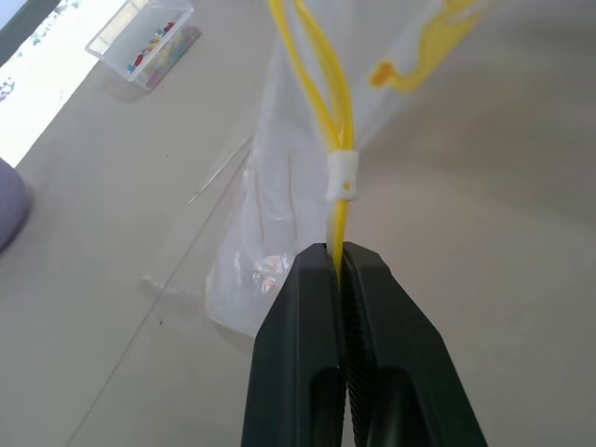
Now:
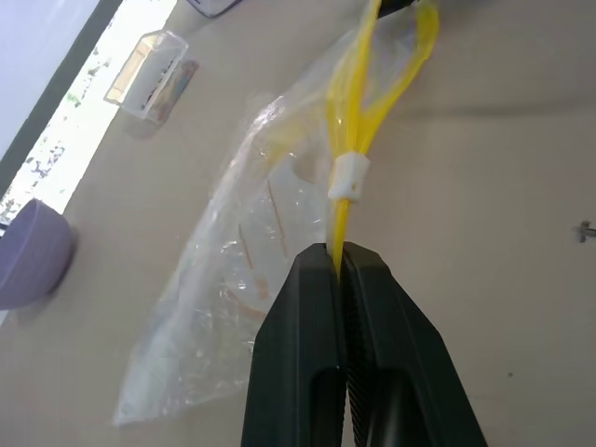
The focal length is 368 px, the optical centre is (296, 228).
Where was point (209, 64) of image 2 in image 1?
[215, 35]
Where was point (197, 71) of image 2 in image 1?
[199, 39]
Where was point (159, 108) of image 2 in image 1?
[150, 72]
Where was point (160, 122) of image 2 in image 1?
[149, 88]
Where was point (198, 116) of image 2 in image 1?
[198, 91]
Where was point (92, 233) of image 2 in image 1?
[54, 198]
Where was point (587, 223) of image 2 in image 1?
out of view
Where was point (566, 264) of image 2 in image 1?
out of view
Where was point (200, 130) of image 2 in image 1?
[200, 108]
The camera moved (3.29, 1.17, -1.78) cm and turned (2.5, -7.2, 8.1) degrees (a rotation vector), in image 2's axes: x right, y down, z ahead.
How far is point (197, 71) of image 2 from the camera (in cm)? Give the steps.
In image 1: (199, 39)
Lens distortion: small
With the camera's turn undone = (199, 39) rotated by (-2.5, 7.2, -8.1) degrees = (225, 75)
Parallax in x = 225 - 197 = 28 px
Pixels from centre = 225 - 296 = -71 px
Depth = (focal length * move right - pixels from centre * move ahead) / parallax = (368 * 3.29 - (-71) * (-1.78)) / 28 = (1210.72 - 126.38) / 28 = 1084.34 / 28 = 38.7 cm
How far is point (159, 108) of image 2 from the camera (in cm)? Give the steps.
In image 1: (150, 72)
Lens distortion: small
With the camera's turn undone = (150, 72) rotated by (-2.5, 7.2, -8.1) degrees = (185, 114)
Parallax in x = 185 - 159 = 26 px
Pixels from centre = 185 - 296 = -111 px
Depth = (focal length * move right - pixels from centre * move ahead) / parallax = (368 * 3.29 - (-111) * (-1.78)) / 26 = (1210.72 - 197.58) / 26 = 1013.14 / 26 = 39.0 cm
